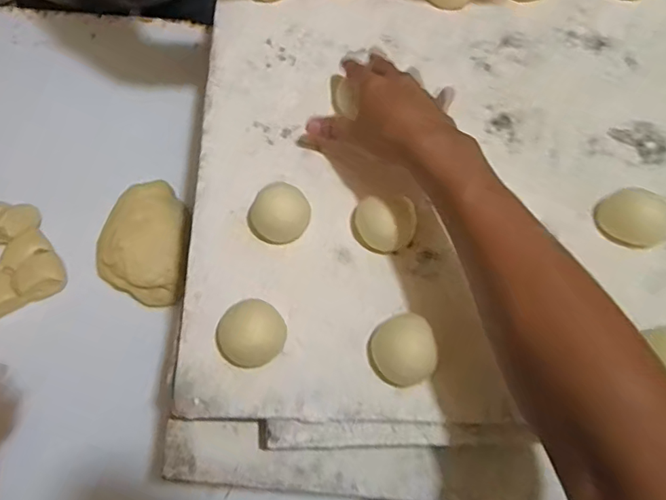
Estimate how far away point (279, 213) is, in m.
0.417
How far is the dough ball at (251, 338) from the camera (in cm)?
39.6
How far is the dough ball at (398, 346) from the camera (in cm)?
38.4
